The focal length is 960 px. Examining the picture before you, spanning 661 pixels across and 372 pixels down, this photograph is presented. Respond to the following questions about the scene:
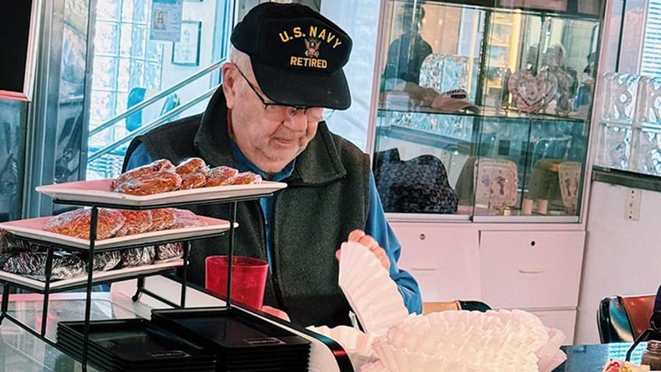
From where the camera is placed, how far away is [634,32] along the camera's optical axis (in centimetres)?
458

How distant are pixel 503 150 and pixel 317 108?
8.02ft

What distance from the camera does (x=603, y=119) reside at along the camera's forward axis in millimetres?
4492

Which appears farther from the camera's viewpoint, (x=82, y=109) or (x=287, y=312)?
(x=82, y=109)

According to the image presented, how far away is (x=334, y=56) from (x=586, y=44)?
107 inches

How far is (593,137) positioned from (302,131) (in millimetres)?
2595

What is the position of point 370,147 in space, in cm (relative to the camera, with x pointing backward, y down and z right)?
(-400, -16, 17)

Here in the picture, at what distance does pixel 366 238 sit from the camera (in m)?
2.06

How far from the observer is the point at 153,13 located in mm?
4039

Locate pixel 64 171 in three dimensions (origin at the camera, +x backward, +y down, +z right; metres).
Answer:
(-3.78, -0.06, -1.05)

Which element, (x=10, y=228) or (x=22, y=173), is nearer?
(x=10, y=228)

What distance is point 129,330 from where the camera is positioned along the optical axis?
1327 millimetres

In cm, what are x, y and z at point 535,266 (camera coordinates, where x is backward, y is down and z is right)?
(-434, 36, 93)

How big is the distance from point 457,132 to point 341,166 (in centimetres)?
211

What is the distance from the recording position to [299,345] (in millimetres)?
1257

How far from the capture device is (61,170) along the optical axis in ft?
12.4

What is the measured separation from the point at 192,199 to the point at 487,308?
1.34 metres

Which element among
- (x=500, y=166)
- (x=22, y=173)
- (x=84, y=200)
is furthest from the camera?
(x=500, y=166)

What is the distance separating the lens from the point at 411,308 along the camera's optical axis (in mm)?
2176

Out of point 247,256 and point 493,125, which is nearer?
point 247,256

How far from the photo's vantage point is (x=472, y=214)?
4262mm

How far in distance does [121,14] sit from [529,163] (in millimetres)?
1982

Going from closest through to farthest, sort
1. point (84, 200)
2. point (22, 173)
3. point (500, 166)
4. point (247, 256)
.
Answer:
point (84, 200)
point (247, 256)
point (22, 173)
point (500, 166)
